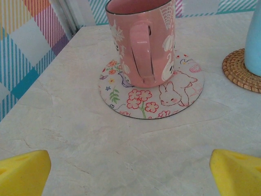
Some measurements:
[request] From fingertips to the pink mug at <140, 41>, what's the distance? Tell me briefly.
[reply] roughly 0.11 m
